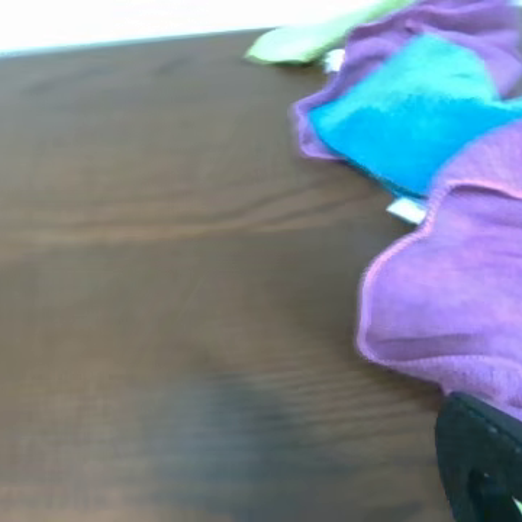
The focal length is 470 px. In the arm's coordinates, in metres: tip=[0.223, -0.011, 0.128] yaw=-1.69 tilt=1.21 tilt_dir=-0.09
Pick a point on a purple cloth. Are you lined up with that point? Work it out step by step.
Purple cloth: pixel (516, 295)
Where the gripper would land if it went straight down: below the image
Error right in the image ≈ 0.154 m
Error up in the image ≈ 0.117 m
Image right, in the arm's axes = (cos(yaw), sin(yaw)) = (cos(-1.69), sin(-1.69)) = (-0.119, -0.993)
Image up, in the arm's axes = (-sin(yaw), cos(yaw)) = (0.993, -0.119)
Move = error right × image right + error up × image up = 0.154 × (-0.119, -0.993) + 0.117 × (0.993, -0.119) = (0.098, -0.167) m
Goal = tip + move = (0.223, -0.011) + (0.098, -0.167) = (0.321, -0.178) m
Distance to move = √(0.098² + (-0.167)²) = 0.194 m
Lined up (within 0.02 m)? 0.194 ≥ 0.02, so no
